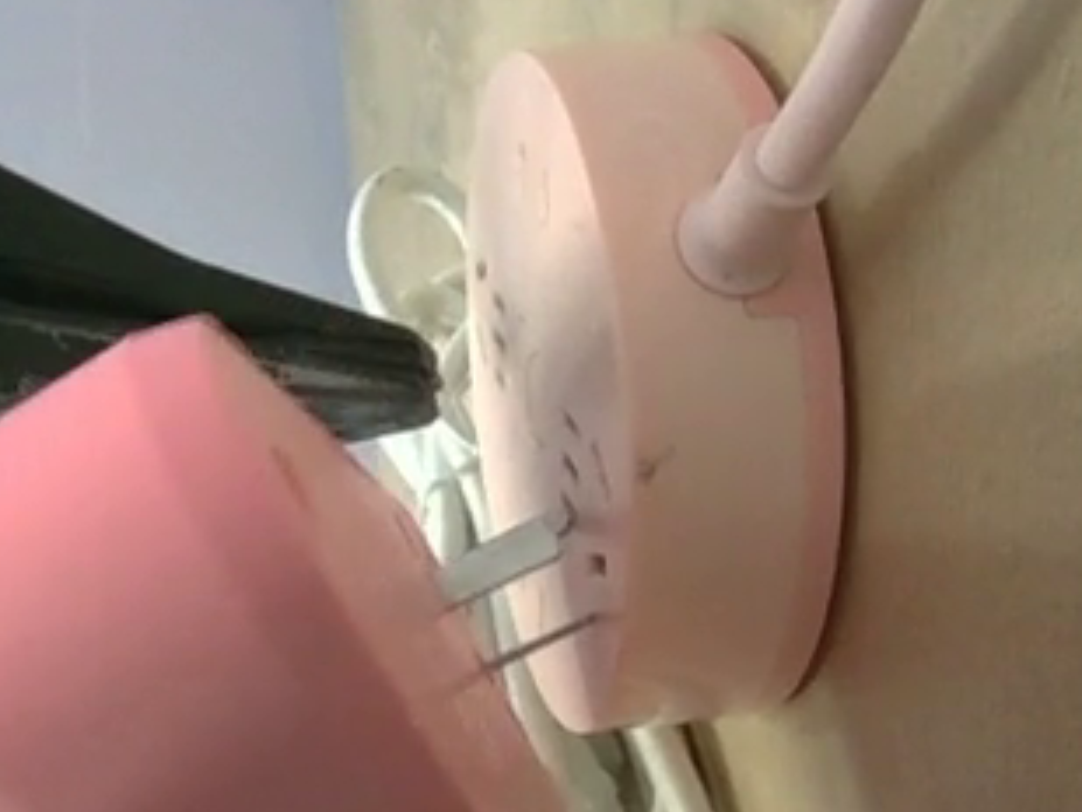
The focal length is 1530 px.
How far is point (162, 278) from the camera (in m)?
0.22
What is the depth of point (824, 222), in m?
0.18
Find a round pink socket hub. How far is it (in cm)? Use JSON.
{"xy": [656, 383], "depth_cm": 17.9}
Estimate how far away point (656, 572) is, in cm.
18.7
